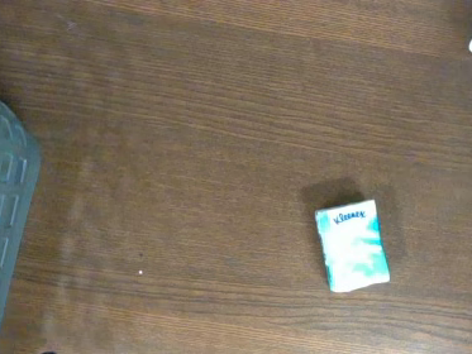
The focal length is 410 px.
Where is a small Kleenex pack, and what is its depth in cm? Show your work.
Location: (349, 221)
Edges: (344, 206), (360, 287)
Size in pixels = √((360 − 344)² + (287 − 206)²) = 83 px
Actual size ≈ 7.3 cm
Distance from the camera = focal length × actual size / size in pixels = 410 × 7.3 / 83 = 36.1 cm
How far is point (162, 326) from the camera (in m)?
0.389
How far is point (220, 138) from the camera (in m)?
0.389
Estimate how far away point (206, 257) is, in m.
0.389
